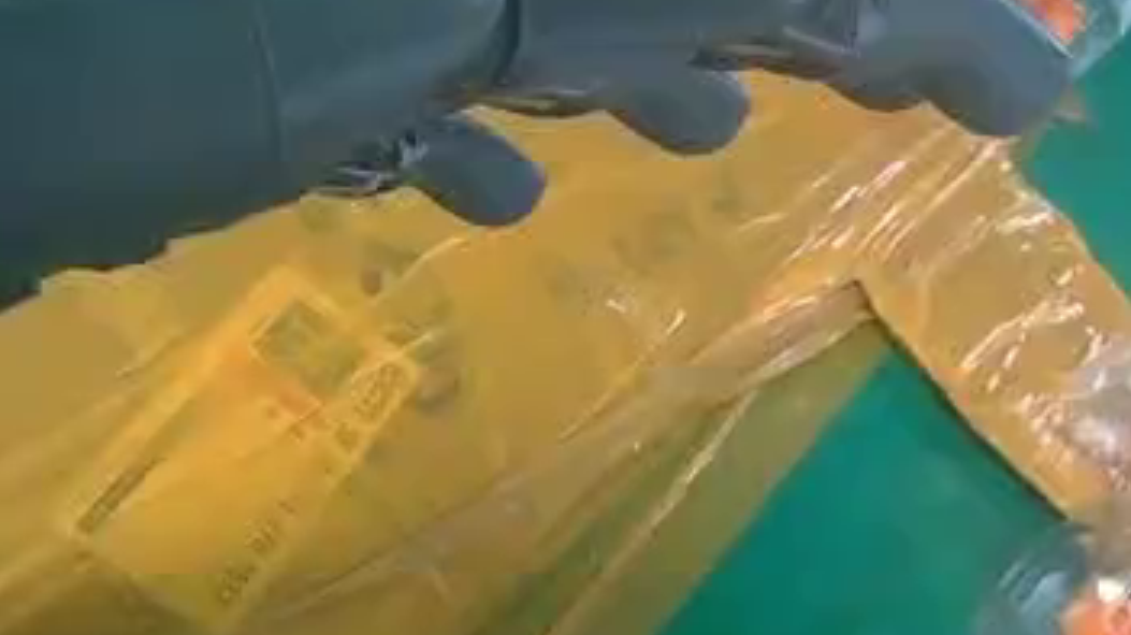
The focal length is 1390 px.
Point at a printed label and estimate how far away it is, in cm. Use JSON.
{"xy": [240, 452], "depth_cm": 24.6}
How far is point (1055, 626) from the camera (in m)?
0.319
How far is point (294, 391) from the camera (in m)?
0.259
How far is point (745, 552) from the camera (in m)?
0.318
